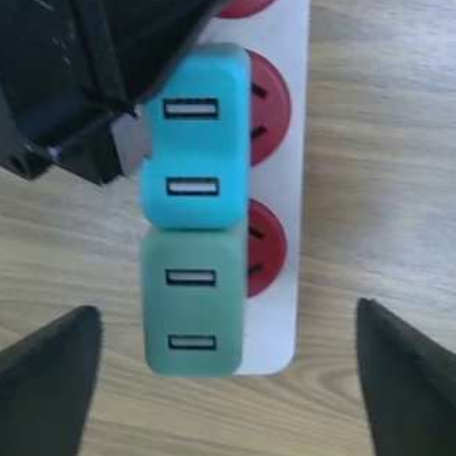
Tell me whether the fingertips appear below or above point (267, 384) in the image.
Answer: Above
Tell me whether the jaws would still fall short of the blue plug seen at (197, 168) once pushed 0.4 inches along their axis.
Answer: Yes
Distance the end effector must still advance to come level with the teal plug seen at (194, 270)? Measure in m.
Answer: 0.007 metres
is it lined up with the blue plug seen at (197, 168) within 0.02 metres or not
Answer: No
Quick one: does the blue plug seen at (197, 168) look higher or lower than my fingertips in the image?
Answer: Higher
